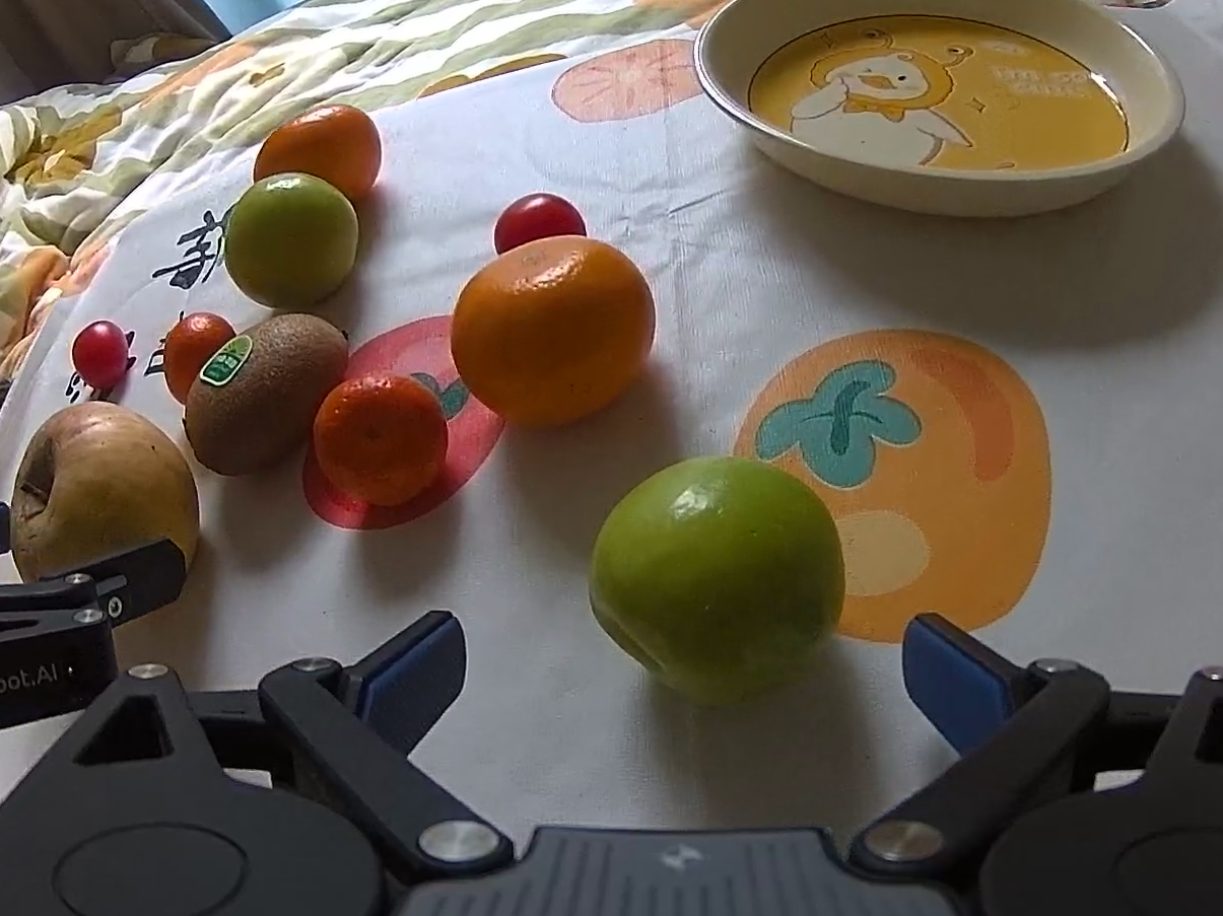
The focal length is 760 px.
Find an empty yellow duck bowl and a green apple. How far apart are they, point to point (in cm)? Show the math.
Empty yellow duck bowl: pixel (941, 89), depth ≈ 28.9 cm
Green apple: pixel (718, 576), depth ≈ 14.5 cm
Gap in the image plane ≈ 20.8 cm
Depth gap = 28.9 − 14.5 = 14.4 cm
Straight-line distance = √(gap in the image plane² + depth gap²) = √(20.8² + 14.4²) = 25.3 cm
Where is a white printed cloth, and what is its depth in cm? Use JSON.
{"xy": [1023, 306], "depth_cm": 22.2}
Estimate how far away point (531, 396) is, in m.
0.203
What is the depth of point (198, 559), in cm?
22.2
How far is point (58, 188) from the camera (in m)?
0.832
